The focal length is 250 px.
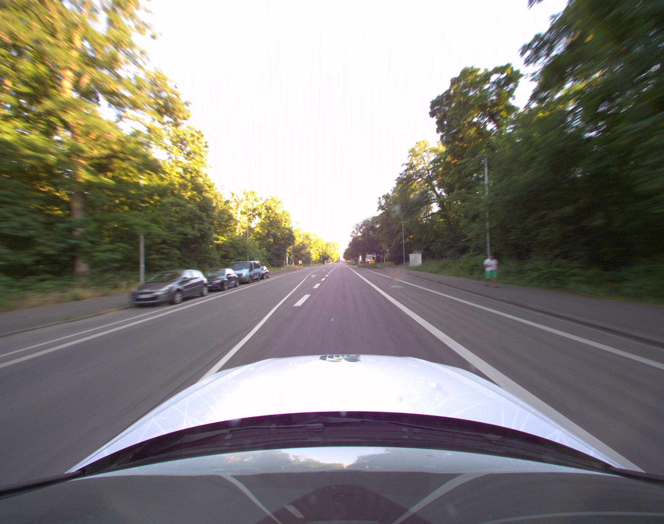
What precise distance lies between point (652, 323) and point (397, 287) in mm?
9548

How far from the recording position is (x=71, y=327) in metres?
6.88

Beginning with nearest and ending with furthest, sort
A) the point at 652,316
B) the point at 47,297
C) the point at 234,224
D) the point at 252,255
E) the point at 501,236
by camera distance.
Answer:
the point at 652,316
the point at 47,297
the point at 501,236
the point at 234,224
the point at 252,255

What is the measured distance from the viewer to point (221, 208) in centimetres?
3471

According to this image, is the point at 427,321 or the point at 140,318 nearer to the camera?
the point at 427,321

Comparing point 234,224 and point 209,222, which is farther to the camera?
point 234,224

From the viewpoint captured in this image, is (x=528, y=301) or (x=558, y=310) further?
(x=528, y=301)

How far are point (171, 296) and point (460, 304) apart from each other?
11.2m

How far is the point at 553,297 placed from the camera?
355 inches

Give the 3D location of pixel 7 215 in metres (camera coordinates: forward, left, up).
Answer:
(10.69, 14.16, 1.90)

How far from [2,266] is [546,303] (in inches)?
841

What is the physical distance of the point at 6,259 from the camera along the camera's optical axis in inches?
414

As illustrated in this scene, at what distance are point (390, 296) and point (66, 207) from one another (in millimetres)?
18023

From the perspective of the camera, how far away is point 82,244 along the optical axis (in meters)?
12.8

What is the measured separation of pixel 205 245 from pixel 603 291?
30.9 metres

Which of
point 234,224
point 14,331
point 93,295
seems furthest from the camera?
point 234,224

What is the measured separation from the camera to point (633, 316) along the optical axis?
604 cm

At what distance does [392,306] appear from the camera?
8.07 m

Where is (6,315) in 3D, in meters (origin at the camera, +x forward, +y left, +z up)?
(8.33, 11.09, -1.83)

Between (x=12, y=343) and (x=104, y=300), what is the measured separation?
7127 mm

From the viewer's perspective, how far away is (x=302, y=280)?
68.0ft

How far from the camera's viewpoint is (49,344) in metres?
5.27

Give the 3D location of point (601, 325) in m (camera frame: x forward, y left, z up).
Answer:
(5.56, -5.92, -1.44)
